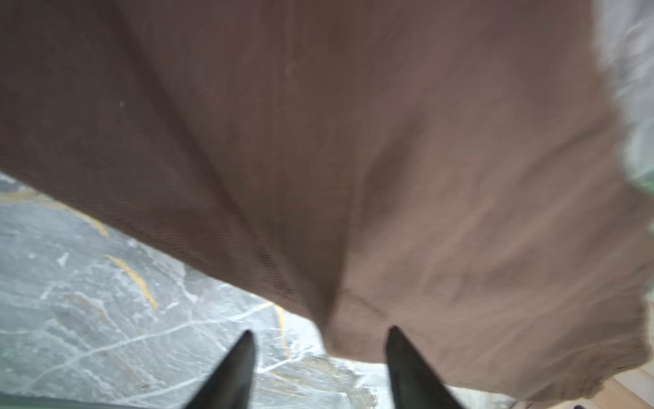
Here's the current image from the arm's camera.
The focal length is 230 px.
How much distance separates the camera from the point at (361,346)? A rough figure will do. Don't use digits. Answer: sixteen centimetres
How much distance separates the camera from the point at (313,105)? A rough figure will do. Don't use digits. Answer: nine centimetres
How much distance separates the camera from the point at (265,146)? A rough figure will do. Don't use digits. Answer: nine centimetres
